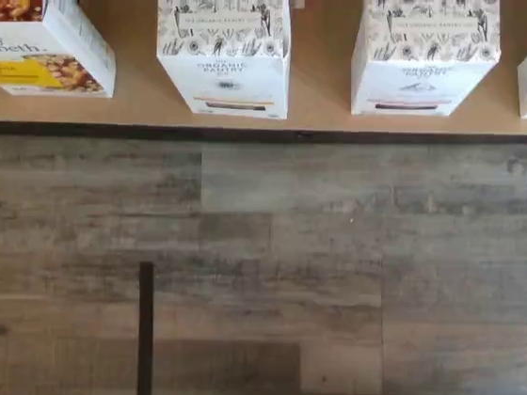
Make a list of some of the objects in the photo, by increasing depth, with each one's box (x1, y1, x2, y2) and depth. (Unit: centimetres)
white patterned box: [352, 0, 501, 116]; 52.4 cm
white patterned box: [157, 0, 291, 119]; 52.9 cm

